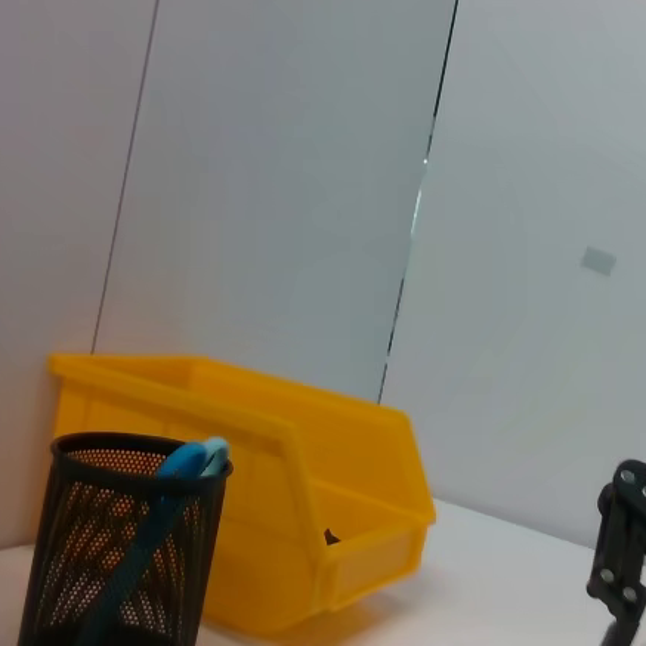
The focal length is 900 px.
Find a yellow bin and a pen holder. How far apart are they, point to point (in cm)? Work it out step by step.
Yellow bin: at (309, 507), depth ≈ 47.2 cm
Pen holder: at (117, 550), depth ≈ 38.8 cm
Offset across the image ≈ 7.5 cm
Depth offset = 47.2 − 38.8 = 8.4 cm
Total distance = √(offset across the image² + depth offset²) = √(7.5² + 8.4²) = 11.3 cm
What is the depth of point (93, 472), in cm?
38.3
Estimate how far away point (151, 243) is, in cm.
62.4
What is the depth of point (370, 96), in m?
0.84
